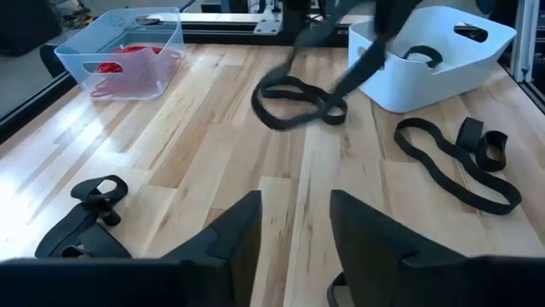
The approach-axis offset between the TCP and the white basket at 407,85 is 26.2 cm.
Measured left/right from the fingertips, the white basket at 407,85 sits 15.8 cm right.
